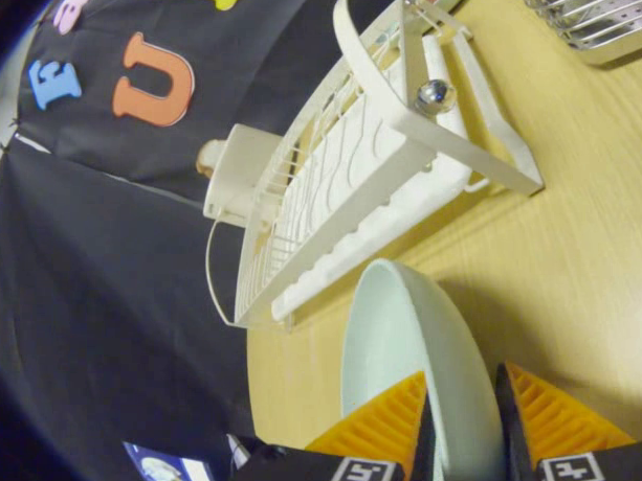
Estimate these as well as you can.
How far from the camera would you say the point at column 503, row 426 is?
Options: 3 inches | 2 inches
3 inches
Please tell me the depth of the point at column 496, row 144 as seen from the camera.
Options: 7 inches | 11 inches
7 inches
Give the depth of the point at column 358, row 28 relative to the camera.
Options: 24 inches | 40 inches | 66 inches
24 inches
